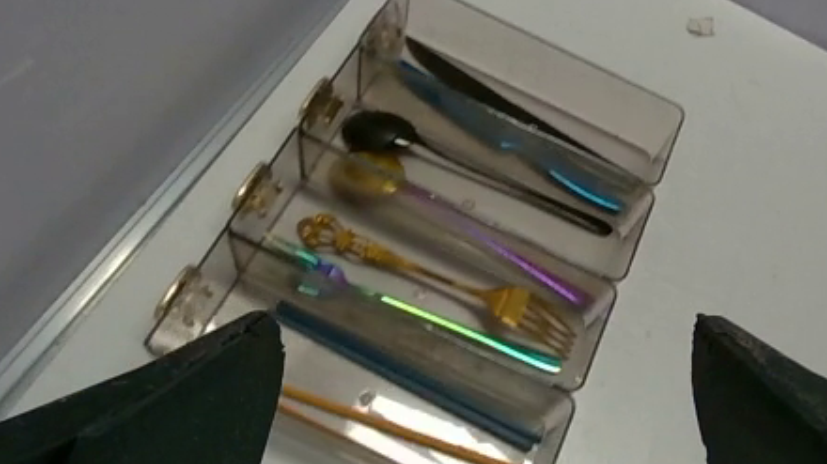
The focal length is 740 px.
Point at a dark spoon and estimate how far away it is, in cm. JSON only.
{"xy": [384, 136], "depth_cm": 53.6}
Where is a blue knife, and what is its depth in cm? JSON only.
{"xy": [497, 134], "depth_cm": 56.2}
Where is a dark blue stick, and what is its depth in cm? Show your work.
Position in the image: (403, 376)
Endpoints: (274, 306), (535, 444)
Apparent size = sqrt((535 - 274)^2 + (444 - 306)^2) = 295 px
Actual size: about 18.7 cm
Distance from the camera = focal length * actual size / apparent size = 740 * 18.7 / 295 = 46.9 cm
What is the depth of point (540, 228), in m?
0.538
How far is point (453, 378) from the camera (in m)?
0.468
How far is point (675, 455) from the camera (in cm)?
48.6
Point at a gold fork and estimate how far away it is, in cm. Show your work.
Position in the image: (525, 305)
Endpoints: (306, 219), (576, 337)
Apparent size = sqrt((576 - 306)^2 + (337 - 219)^2) = 295 px
Actual size: about 20.0 cm
Distance from the camera = focal length * actual size / apparent size = 740 * 20.0 / 295 = 50.2 cm
